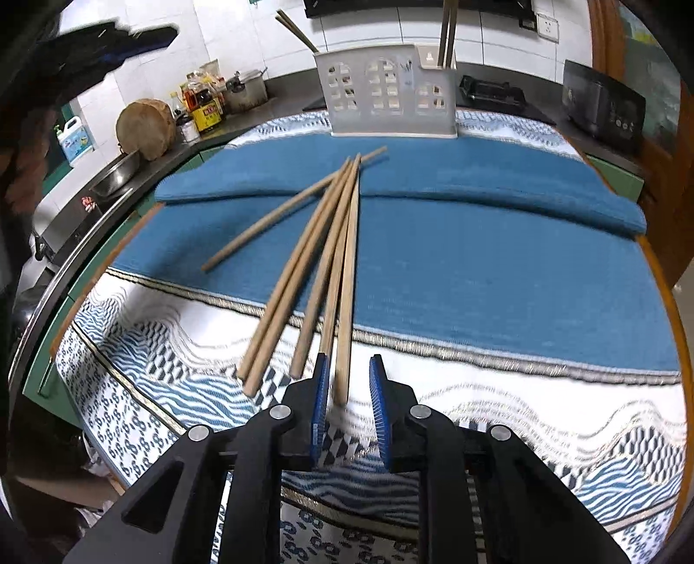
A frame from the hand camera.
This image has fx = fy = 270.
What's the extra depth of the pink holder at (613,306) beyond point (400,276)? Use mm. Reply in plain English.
I can't answer that: there isn't a pink holder in the photo.
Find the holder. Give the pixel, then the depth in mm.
(393,93), 277mm
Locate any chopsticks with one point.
(321,260)
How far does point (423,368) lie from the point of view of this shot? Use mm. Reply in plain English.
Around 135mm.
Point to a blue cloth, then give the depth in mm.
(477,260), 174mm
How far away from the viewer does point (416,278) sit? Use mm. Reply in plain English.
About 174mm.
